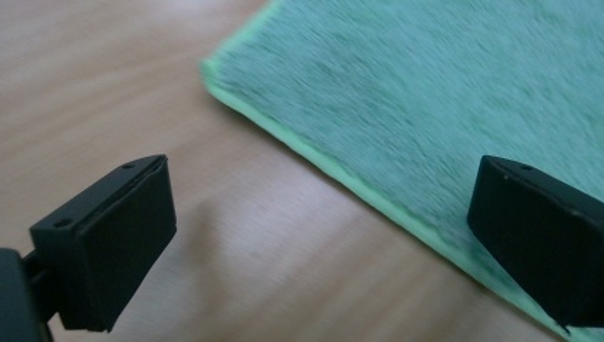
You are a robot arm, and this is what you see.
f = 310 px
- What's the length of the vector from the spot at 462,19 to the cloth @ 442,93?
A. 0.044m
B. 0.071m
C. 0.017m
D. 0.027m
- A
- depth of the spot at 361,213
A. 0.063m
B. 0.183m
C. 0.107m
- C
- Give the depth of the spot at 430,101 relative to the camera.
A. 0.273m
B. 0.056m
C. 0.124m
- C
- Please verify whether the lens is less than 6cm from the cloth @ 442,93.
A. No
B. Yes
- A
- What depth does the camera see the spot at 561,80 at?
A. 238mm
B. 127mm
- B
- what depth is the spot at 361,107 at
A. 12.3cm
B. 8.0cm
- A
